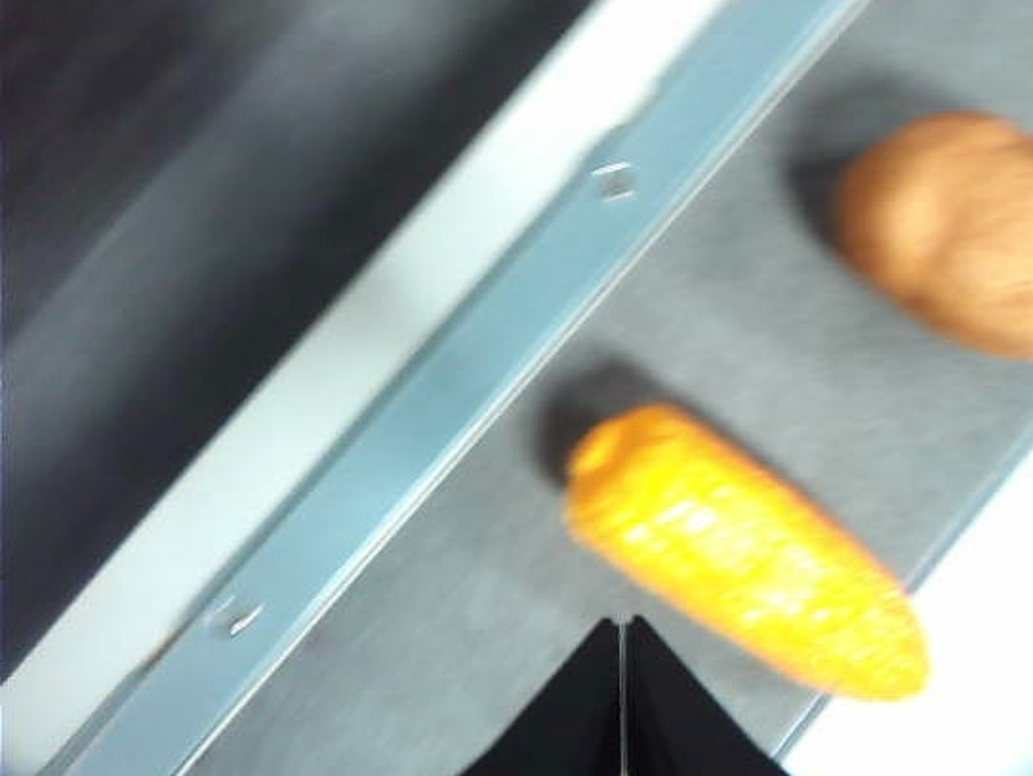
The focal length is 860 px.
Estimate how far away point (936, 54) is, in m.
0.264
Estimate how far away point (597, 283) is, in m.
0.207
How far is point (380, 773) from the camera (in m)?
0.261
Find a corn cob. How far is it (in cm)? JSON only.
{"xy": [744, 553], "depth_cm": 22.6}
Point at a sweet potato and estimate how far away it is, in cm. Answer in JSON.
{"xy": [999, 233], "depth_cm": 21.7}
